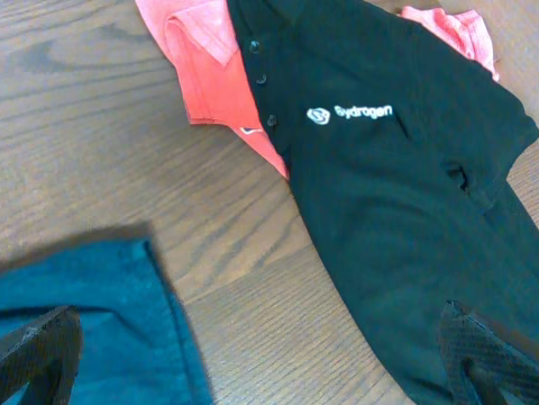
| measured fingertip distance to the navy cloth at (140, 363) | 9.0 inches |
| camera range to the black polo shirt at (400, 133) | 14.0 inches |
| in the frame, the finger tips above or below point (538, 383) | above |
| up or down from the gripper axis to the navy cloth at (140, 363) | down |
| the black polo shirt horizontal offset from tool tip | 5.5 inches right |
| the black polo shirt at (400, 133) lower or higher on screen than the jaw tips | higher |
